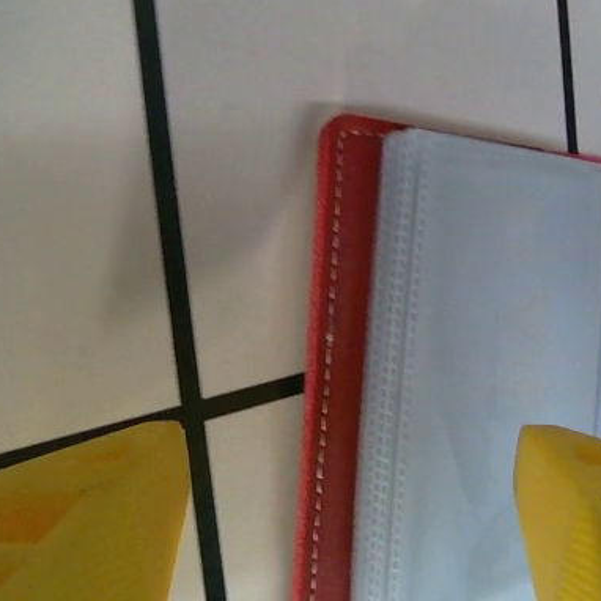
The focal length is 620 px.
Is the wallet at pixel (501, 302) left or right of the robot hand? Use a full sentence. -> Horizontally, the wallet at pixel (501, 302) is offset from the gripper to the right.
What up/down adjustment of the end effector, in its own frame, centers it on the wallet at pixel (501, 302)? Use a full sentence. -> In the end effector frame, the vertical misalignment between the approach axis and the wallet at pixel (501, 302) is 3 mm up.
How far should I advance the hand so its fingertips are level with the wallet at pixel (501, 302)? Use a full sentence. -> The approach depth from the fingertips to the wallet at pixel (501, 302) is about 37 mm.
